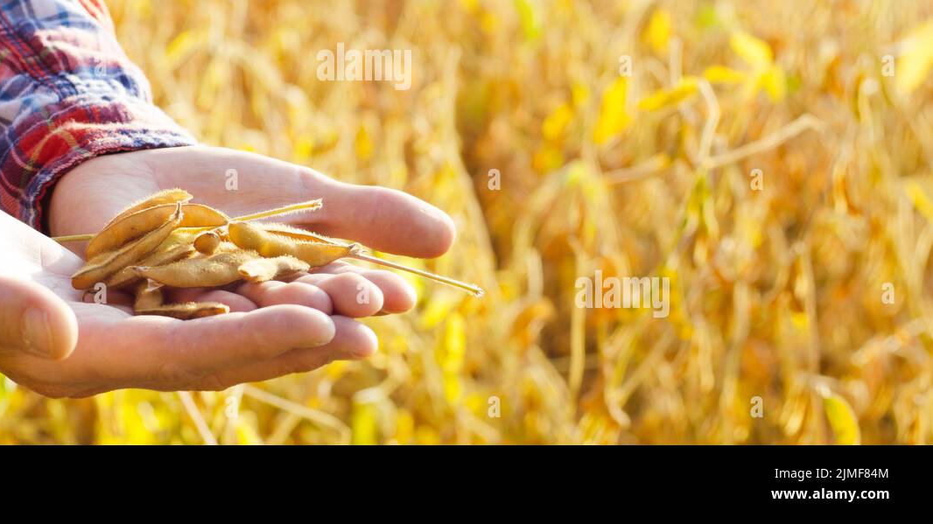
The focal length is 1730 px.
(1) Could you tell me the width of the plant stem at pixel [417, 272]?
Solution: roughly 0.2 cm
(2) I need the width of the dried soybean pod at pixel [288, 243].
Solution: Around 1.0 cm, I'd say.
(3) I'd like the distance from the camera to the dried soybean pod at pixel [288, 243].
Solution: Depth: 60.8 cm.
